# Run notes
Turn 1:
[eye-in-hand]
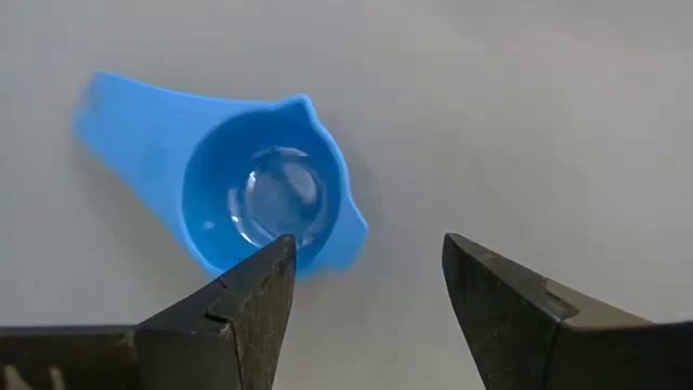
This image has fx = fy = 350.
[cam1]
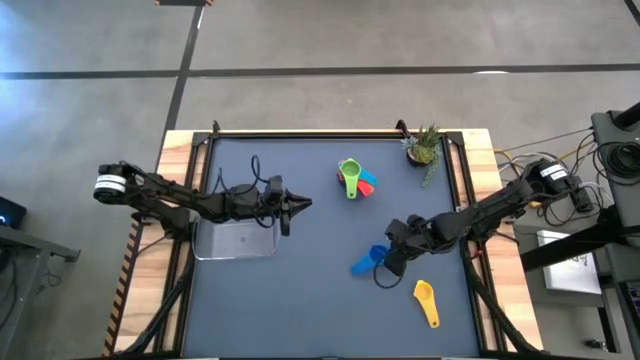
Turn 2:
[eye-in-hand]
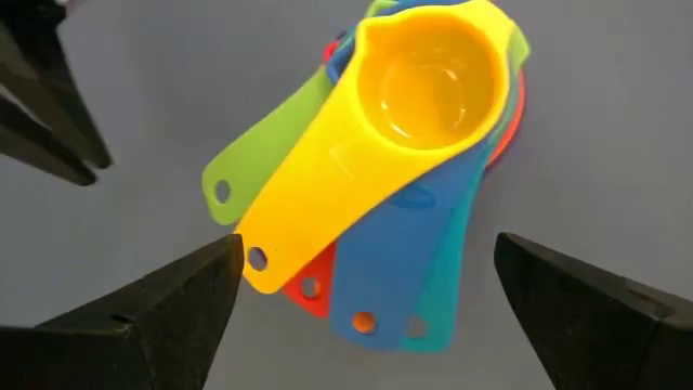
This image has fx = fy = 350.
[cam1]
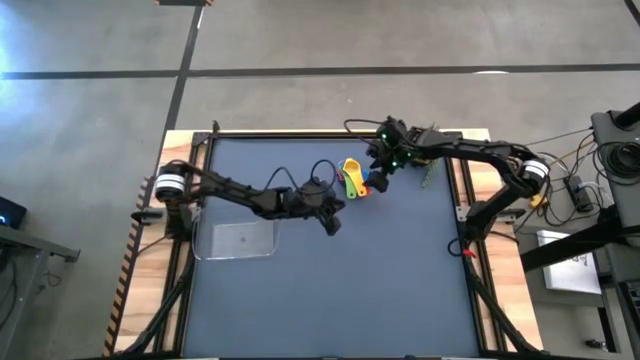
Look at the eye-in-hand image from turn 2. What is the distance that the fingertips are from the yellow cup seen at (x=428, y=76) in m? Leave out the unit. 0.071
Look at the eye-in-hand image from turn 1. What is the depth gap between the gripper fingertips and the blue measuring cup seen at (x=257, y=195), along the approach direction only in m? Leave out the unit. 0.042
